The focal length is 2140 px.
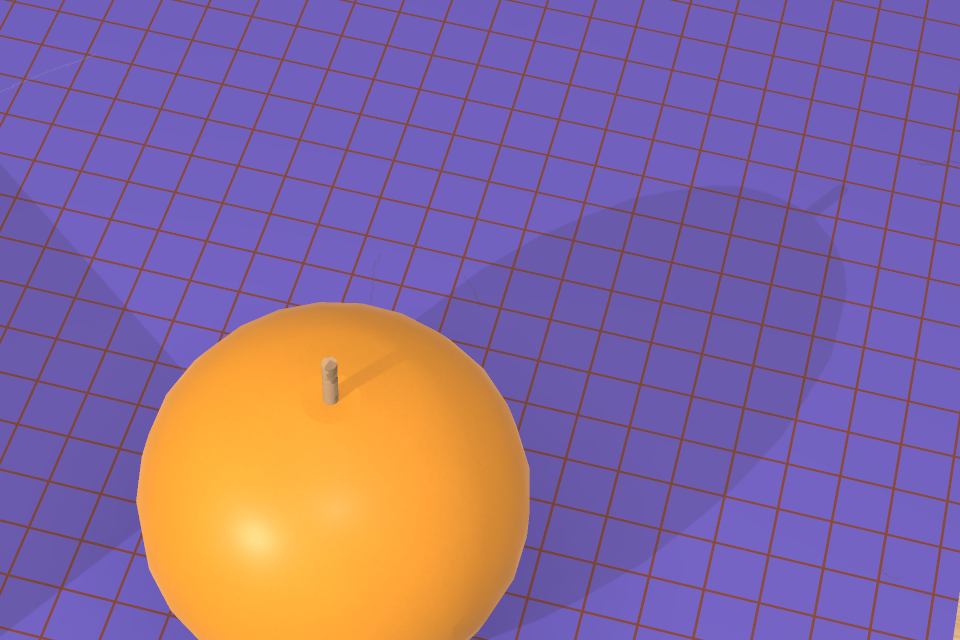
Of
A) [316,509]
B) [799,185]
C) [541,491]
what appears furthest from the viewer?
[799,185]

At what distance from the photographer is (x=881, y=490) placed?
408 millimetres

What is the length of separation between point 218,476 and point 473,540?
1.66 inches

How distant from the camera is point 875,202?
44.8 centimetres

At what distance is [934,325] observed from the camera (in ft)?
1.412

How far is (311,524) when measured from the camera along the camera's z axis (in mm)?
335

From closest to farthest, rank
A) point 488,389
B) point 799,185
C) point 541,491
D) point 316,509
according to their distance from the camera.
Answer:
point 316,509 → point 488,389 → point 541,491 → point 799,185

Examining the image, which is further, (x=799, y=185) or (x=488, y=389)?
(x=799, y=185)

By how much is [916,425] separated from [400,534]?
4.99 inches

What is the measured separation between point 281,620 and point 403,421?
1.46 inches

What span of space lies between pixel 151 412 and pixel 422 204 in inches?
2.89

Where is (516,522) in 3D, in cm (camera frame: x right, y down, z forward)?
(0.6, 3.4, 35.6)

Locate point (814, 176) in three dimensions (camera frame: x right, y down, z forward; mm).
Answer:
(71, -30, 452)

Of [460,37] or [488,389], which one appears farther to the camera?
[460,37]

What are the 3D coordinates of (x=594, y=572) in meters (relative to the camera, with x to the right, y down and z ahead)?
(0.021, 0.047, 0.395)

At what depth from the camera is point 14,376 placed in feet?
1.365

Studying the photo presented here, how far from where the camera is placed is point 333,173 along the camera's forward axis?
448 mm

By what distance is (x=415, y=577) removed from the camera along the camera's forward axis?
339mm

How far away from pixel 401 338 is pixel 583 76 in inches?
5.12

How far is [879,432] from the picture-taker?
415mm

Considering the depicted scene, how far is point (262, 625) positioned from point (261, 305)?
0.101m

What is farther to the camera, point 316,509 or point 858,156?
point 858,156

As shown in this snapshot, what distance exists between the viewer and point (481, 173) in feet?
1.474
